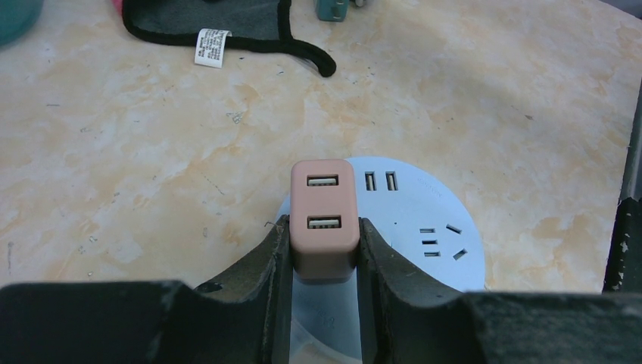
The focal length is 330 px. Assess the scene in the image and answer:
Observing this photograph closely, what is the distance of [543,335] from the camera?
0.031m

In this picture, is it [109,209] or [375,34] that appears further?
[375,34]

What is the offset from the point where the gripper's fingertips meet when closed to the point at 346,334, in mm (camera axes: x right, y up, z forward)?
(9, -49, -3)

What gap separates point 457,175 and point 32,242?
0.262 metres

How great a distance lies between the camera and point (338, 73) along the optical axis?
272 millimetres

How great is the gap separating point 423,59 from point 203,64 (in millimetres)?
192

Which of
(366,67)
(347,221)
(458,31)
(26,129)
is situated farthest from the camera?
(458,31)

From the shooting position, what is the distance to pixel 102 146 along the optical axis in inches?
8.05

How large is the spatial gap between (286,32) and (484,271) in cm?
23.2

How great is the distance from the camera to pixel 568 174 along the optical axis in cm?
25.5

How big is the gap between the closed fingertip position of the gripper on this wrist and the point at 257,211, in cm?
6.5

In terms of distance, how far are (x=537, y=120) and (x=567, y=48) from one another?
13.6cm

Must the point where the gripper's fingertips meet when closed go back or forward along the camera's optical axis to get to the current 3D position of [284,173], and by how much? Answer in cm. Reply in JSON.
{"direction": "forward", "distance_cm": 6.6}

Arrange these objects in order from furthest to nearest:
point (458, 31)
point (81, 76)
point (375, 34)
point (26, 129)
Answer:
1. point (458, 31)
2. point (375, 34)
3. point (81, 76)
4. point (26, 129)

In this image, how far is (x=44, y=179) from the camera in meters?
0.188

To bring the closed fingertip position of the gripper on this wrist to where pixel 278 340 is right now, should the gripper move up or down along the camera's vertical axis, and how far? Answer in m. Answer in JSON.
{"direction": "down", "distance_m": 0.019}

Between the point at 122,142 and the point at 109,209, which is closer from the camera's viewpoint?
the point at 109,209

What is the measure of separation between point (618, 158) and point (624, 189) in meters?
0.032

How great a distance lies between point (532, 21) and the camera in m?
0.365

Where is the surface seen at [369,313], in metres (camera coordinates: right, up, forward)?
(0.012, -0.035, 0.088)

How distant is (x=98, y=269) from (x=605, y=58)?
493 millimetres

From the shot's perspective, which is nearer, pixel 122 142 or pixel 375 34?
pixel 122 142

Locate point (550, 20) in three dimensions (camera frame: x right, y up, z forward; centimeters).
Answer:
(25.9, 18.7, 37.4)

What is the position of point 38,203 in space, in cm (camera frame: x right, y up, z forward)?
(-16.1, -1.2, 18.1)

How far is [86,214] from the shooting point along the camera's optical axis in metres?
0.182

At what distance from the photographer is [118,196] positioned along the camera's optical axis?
19.0 cm

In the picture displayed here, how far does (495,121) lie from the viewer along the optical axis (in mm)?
273
